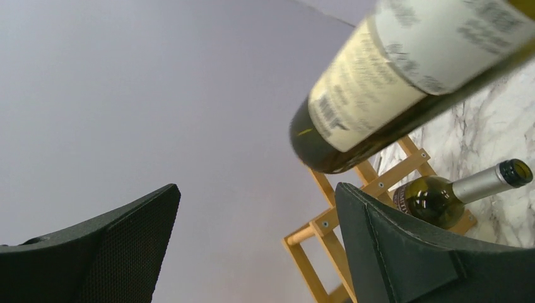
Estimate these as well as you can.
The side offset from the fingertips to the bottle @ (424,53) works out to 76 millimeters right.
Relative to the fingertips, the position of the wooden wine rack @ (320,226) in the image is lower.
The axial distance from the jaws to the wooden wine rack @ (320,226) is 55 millimeters.
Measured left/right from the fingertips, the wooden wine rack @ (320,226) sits 65 millimeters right.
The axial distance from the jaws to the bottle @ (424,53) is 30 millimeters.
